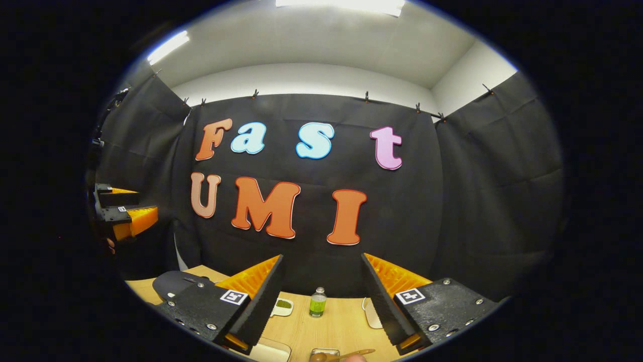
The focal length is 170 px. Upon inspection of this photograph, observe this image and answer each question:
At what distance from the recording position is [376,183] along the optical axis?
810mm

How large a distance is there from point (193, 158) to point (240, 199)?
0.535 meters

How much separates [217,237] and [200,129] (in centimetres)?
83.9

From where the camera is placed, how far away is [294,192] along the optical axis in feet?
2.606

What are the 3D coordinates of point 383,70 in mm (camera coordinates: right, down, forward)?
(952, -2028, 1777)

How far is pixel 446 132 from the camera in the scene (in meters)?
0.886

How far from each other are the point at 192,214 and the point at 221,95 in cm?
143.9

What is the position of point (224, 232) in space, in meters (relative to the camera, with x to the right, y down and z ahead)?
(-0.544, 0.300, 0.741)

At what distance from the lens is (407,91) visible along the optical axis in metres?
1.681

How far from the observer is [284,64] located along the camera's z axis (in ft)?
4.766

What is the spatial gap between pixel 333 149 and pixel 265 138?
389 mm

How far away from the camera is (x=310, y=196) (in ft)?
2.613

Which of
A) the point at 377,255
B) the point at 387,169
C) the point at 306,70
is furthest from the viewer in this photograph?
the point at 306,70

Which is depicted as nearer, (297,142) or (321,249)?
(321,249)

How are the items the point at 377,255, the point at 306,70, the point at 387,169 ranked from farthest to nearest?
the point at 306,70, the point at 387,169, the point at 377,255

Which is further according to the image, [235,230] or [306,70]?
[306,70]

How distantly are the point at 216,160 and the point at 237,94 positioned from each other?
3.671 feet

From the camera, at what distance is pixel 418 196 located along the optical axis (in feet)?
2.591

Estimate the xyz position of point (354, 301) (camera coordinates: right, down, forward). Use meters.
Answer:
(0.173, 0.710, 0.638)

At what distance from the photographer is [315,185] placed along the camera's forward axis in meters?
0.808

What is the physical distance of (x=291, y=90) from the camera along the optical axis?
1.473 meters

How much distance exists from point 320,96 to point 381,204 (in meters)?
0.867

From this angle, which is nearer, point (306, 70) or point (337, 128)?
point (337, 128)
